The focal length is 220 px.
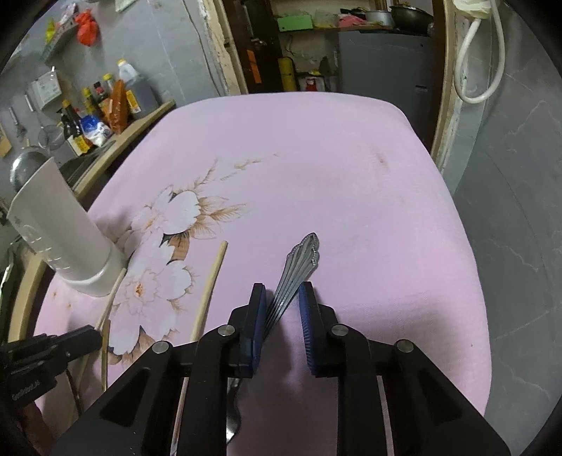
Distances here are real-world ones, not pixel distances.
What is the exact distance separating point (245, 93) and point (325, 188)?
0.63 meters

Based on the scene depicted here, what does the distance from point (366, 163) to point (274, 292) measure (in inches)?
5.51

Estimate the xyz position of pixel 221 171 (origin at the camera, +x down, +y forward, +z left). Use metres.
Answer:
(-0.067, 0.215, 0.060)

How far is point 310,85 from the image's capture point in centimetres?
122.2

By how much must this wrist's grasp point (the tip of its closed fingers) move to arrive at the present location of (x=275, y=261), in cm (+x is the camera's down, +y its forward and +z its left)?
(-1.8, 1.4, 0.3)

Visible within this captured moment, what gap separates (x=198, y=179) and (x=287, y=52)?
5.893 ft

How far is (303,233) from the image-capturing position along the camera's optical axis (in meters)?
0.15

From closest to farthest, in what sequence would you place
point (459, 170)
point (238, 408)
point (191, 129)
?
point (238, 408), point (191, 129), point (459, 170)

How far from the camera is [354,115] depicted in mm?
243

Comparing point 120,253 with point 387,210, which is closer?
point 387,210

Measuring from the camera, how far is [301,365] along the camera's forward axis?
100mm

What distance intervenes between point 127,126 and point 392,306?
0.86 metres

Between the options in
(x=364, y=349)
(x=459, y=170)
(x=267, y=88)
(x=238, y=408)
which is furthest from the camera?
(x=267, y=88)

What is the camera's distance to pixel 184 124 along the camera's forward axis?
0.33 m

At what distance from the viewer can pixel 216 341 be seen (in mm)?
72

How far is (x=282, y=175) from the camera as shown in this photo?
193mm

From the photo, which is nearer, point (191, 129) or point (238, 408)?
point (238, 408)

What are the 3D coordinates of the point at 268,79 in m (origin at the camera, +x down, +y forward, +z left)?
(-0.944, 1.070, 0.061)

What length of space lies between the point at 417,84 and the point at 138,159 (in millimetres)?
1110

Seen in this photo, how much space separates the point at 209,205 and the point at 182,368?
151 millimetres

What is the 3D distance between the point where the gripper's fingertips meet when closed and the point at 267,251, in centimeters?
3.3

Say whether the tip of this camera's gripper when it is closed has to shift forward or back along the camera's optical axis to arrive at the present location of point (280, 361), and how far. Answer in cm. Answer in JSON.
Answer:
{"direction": "back", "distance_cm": 2.5}

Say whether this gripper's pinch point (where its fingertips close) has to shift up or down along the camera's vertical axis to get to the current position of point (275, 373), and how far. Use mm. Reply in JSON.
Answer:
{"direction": "down", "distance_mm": 39}

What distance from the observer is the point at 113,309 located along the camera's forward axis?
141 mm

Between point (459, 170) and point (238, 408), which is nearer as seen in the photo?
point (238, 408)

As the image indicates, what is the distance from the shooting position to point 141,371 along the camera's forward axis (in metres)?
0.05

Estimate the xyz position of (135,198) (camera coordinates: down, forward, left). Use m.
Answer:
(-0.046, 0.231, 0.184)
